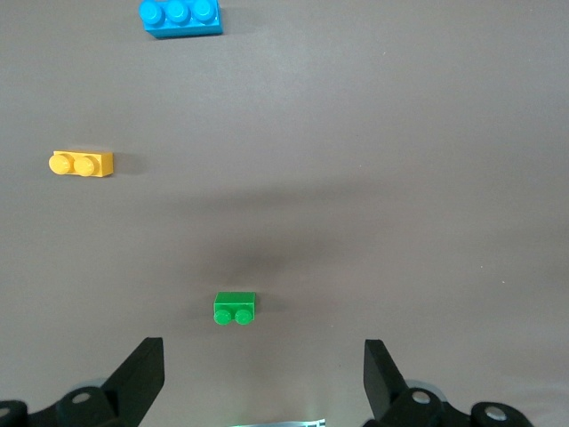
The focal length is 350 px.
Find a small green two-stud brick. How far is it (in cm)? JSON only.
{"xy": [232, 306], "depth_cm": 54.6}
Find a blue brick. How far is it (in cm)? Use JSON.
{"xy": [171, 18], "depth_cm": 41.6}
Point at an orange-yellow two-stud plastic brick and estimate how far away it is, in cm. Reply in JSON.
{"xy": [85, 164], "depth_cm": 45.4}
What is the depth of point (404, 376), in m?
0.638
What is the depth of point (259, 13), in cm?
46.5
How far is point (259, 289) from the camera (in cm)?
57.5
